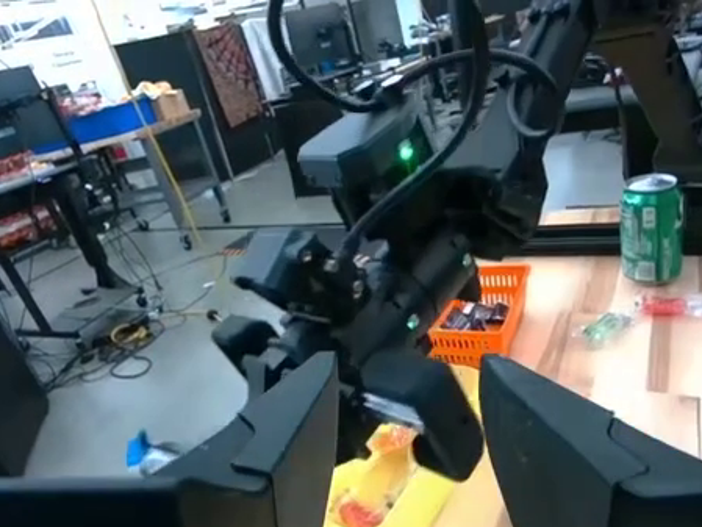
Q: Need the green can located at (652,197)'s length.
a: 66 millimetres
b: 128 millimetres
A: b
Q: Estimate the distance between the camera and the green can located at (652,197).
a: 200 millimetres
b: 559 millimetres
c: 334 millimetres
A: b
